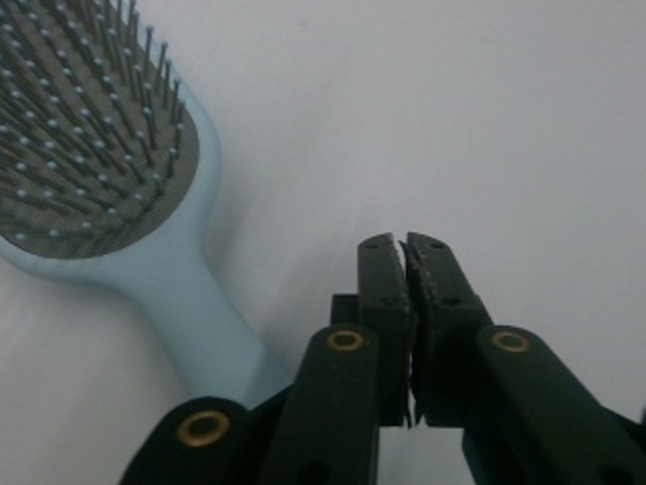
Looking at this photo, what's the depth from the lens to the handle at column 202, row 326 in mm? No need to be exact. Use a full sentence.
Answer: The handle at column 202, row 326 sits 120 mm from the camera.
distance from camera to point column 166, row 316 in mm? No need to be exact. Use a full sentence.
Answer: From where the picture was taken, point column 166, row 316 is about 122 mm away.
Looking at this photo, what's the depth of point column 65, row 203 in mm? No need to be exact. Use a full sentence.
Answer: The distance between the lens and point column 65, row 203 is 124 mm.
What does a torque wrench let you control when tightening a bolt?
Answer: How much turning force is applied
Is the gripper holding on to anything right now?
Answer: No, its jaws are closed together with nothing visible between them.
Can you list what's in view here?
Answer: A hairbrush and a black gripper
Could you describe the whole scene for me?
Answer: A light blue paddle hairbrush with a grey bristle pad lies on a plain whitish surface, partly cut off at the left. A black gripper with brass-coloured rings at its joints reaches in from the bottom. The rest of the surface looks empty.
